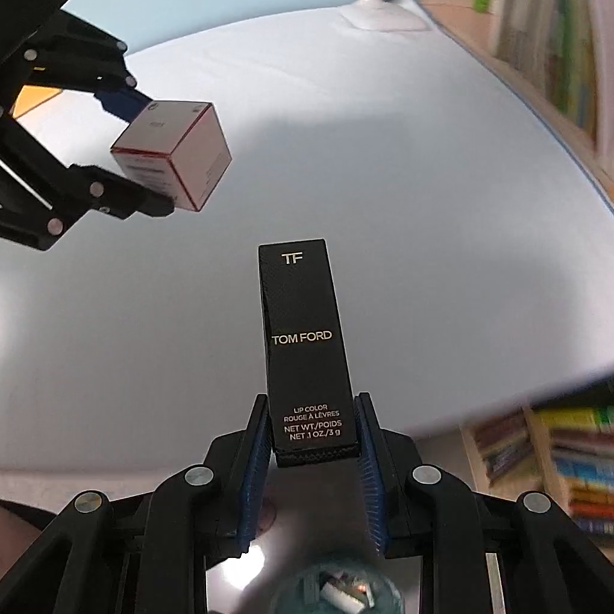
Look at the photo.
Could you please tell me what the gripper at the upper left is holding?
A small white box with red edges
Tell me the width of the black lipstick carton at column 307, row 344 in the real world.
2.6 centimeters
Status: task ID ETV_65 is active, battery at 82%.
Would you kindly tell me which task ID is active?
ETV_65
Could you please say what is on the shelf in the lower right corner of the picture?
Books
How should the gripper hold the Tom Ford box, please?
Gently by its sides, without crushing it
